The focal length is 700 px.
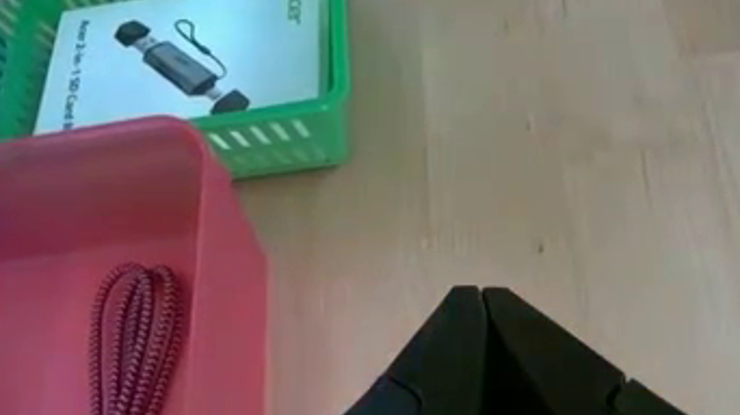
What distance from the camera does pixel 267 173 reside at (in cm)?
26.7

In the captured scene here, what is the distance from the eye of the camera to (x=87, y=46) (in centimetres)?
29.1

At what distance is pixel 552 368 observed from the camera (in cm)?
7.6

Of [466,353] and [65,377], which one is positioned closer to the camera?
[466,353]

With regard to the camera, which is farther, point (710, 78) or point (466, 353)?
point (710, 78)

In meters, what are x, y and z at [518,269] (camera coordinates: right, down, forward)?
(0.049, 0.020, 0.232)

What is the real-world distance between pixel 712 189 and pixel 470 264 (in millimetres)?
85

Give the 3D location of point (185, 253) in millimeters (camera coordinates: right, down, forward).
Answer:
(-66, 17, 255)

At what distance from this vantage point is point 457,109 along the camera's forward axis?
0.863 feet

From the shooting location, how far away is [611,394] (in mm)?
69

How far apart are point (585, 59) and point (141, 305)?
18.5 centimetres

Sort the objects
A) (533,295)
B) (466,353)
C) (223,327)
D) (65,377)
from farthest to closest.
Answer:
(65,377) → (533,295) → (223,327) → (466,353)

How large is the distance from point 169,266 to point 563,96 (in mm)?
156

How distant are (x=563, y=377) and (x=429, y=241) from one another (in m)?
0.170

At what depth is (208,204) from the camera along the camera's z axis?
0.194m

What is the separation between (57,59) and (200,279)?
16.0cm

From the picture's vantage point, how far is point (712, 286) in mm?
216

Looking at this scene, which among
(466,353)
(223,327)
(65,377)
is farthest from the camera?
(65,377)

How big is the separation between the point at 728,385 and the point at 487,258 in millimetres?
82

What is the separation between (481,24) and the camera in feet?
0.909

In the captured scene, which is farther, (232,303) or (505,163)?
(505,163)

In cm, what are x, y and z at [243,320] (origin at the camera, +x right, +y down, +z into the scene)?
(-3.9, 3.5, 21.7)

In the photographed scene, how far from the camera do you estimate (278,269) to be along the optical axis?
250mm
